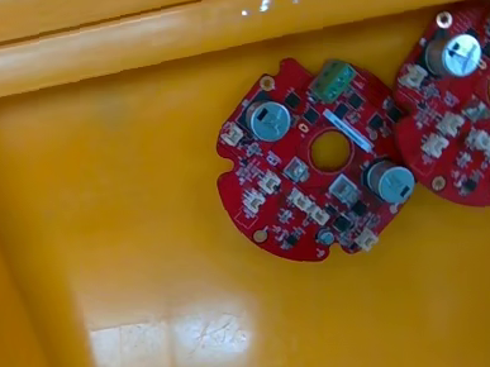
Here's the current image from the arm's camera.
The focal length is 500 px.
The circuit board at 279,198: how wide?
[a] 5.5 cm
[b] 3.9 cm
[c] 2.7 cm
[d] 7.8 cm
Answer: [d] 7.8 cm
